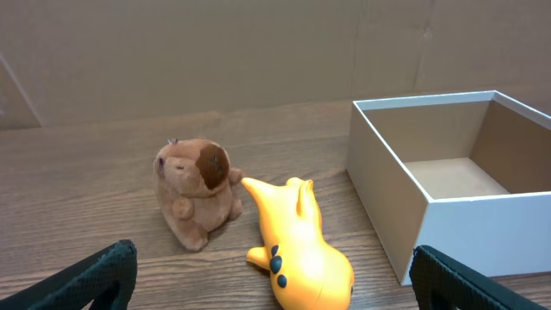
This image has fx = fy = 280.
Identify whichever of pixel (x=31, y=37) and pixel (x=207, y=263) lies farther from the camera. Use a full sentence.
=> In terms of distance to the camera, between pixel (x=31, y=37) and pixel (x=207, y=263) the larger belongs to pixel (x=31, y=37).
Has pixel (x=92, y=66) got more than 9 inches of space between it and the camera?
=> Yes.
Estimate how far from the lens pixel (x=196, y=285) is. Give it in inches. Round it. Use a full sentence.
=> Relative to the camera, pixel (x=196, y=285) sits at a depth of 10 inches.
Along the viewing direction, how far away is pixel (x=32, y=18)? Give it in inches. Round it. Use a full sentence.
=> Pixel (x=32, y=18) is at a depth of 19 inches.
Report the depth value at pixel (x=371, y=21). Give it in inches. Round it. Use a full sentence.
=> In this image, the depth of pixel (x=371, y=21) is roughly 21 inches.
